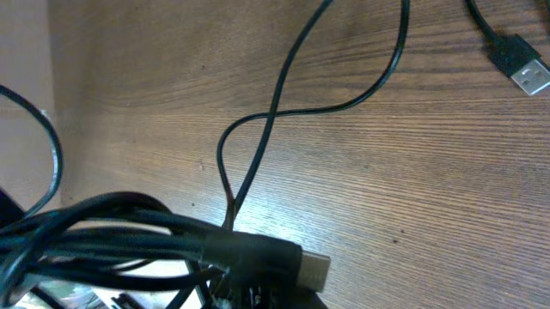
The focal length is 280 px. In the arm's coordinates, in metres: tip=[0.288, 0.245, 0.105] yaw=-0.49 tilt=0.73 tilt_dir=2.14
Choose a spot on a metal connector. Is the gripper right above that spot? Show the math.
Metal connector: at (531, 77)
Where the gripper would land: (382, 191)
Error right in the picture ~ 0.071 m
Error up in the picture ~ 0.069 m
Picture right, in the arm's axes = (cos(yaw), sin(yaw)) = (cos(-0.49), sin(-0.49)) = (0.882, -0.471)
Picture up, in the arm's axes = (-sin(yaw), cos(yaw)) = (0.471, 0.882)
Move = error right * picture right + error up * picture up = 0.071 * (0.882, -0.471) + 0.069 * (0.471, 0.882) = (0.095, 0.027) m
Target = tip + move = (0.288, 0.245) + (0.095, 0.027) = (0.383, 0.272) m
Distance to move = sqrt(0.095**2 + 0.027**2) = 0.099 m
Lined up (within 0.02 m)? 0.099 >= 0.02, so no
